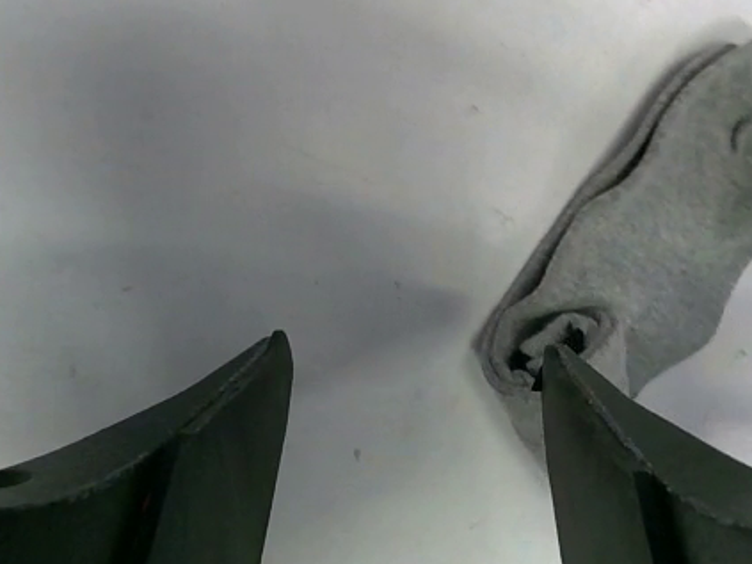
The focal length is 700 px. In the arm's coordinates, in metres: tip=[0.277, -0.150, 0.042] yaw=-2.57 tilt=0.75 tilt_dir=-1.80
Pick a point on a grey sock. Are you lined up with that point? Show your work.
Grey sock: at (630, 280)
Where the gripper would land if lowered straight down: (347, 303)
Error right in the picture ≈ 0.090 m
Error up in the picture ≈ -0.009 m (as if seen from straight overhead; perspective puts the point's pixel above the landing spot)
Picture right, in the arm's axes = (cos(yaw), sin(yaw)) = (cos(-2.57), sin(-2.57)) = (-0.841, -0.541)
Picture up, in the arm's axes = (-sin(yaw), cos(yaw)) = (0.541, -0.841)
Move = error right × picture right + error up × picture up = 0.090 × (-0.841, -0.541) + (-0.009) × (0.541, -0.841) = (-0.081, -0.041) m
New position = tip + move = (0.277, -0.150) + (-0.081, -0.041) = (0.196, -0.191) m
Length of the move = √((-0.081)² + (-0.041)²) = 0.091 m
Lined up (within 0.02 m)? 0.091 ≥ 0.02, so no
